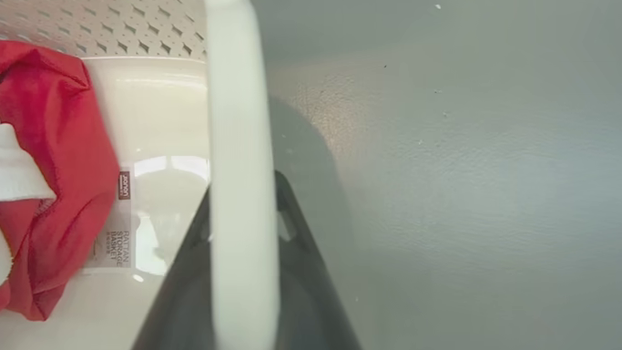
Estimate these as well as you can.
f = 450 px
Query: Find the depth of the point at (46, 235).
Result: about 20.0 centimetres
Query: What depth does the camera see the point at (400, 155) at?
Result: about 22.6 centimetres
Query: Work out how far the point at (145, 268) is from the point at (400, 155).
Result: about 14.4 centimetres
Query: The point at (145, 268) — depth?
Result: about 23.0 centimetres
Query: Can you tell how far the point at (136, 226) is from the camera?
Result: about 23.1 centimetres
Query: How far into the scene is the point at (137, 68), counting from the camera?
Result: about 23.7 centimetres
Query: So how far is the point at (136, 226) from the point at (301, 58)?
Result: about 12.5 centimetres
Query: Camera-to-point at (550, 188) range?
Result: about 21.5 centimetres
